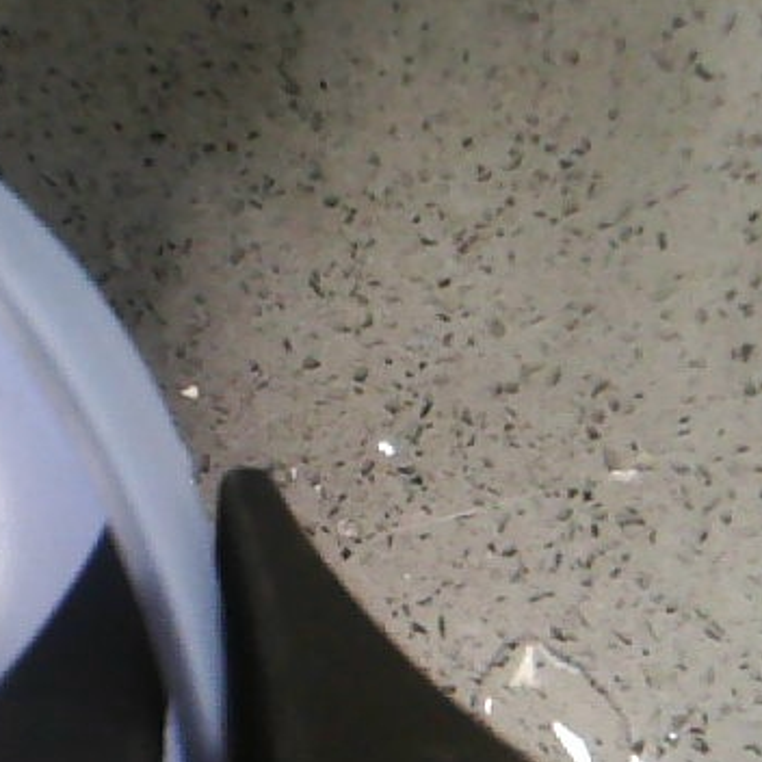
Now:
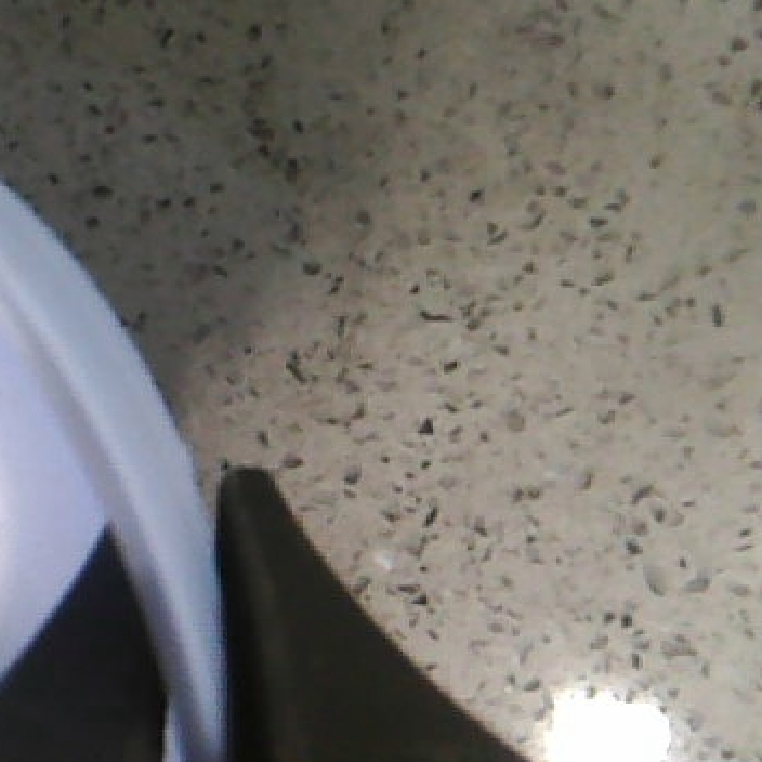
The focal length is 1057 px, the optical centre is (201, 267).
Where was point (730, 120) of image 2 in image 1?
[672, 82]
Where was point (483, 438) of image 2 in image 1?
[470, 343]
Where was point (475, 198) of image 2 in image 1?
[466, 144]
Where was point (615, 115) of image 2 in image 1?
[580, 77]
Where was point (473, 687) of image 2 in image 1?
[459, 552]
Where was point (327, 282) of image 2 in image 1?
[344, 213]
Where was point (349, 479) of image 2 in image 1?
[358, 378]
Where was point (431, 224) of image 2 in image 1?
[430, 165]
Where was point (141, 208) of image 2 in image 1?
[191, 151]
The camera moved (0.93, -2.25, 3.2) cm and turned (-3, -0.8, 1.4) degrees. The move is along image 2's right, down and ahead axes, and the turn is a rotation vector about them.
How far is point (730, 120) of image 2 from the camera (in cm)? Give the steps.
Same point in image 1: (672, 82)
Lens distortion: small
Corrected for the turn = (672, 82) rotated by (3, 0.8, -1.4) degrees = (690, 11)
Parallax in y = 11 - 120 = -109 px
Pixels from centre = 11 - 267 = -256 px
Depth = (focal length * move down - pixels from centre * move ahead) / parallax = (1057 * (-2.25) - (-256) * 3.2) / (-109) = (-2378.25 - (-819.2)) / (-109) = -1559.05 / (-109) = 14.3 cm
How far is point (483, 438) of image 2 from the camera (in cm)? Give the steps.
Same point in image 1: (470, 343)
Lens distortion: small
Corrected for the turn = (470, 343) rotated by (3, 0.8, -1.4) degrees = (486, 281)
Parallax in y = 281 - 438 = -157 px
Pixels from centre = 281 - 267 = 14 px
Depth = (focal length * move down - pixels from centre * move ahead) / parallax = (1057 * (-2.25) - 14 * 3.2) / (-157) = (-2378.25 - 44.8) / (-157) = -2423.05 / (-157) = 15.4 cm
